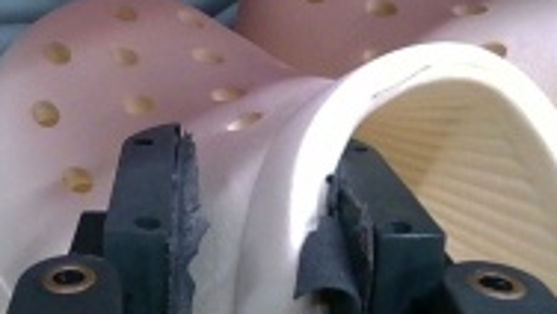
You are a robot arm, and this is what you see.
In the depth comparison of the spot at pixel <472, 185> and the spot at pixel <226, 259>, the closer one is the spot at pixel <226, 259>.
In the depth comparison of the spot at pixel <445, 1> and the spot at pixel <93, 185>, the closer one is the spot at pixel <93, 185>.
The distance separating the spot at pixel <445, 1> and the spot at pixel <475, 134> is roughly 88 millimetres.
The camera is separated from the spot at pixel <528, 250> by 107 millimetres.
